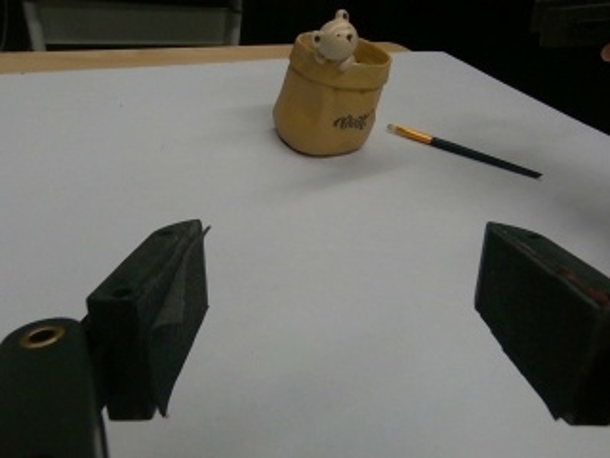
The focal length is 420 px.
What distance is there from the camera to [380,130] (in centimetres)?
41.0

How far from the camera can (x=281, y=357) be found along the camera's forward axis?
19.7 cm

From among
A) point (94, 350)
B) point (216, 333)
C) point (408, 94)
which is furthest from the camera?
point (408, 94)

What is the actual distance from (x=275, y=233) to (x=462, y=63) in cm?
53.4

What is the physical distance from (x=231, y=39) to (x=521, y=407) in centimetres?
190.9

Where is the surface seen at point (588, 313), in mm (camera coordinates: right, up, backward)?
(46, -14, -67)

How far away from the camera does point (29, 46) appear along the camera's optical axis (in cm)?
144.0

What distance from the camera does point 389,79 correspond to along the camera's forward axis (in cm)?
52.8

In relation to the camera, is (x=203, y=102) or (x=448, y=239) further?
(x=203, y=102)

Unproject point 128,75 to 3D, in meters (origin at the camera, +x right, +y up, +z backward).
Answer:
(-0.168, 0.146, -0.390)

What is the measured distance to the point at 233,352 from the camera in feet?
0.637

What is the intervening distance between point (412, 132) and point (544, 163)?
0.148 meters

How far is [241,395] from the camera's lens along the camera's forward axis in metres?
0.179

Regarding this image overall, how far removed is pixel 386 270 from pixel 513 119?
361 millimetres

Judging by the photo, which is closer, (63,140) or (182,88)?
(63,140)

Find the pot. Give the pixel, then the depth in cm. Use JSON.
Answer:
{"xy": [330, 94], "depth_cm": 31.0}

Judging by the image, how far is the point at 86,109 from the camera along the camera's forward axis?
0.328 metres

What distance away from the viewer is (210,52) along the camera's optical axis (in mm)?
530
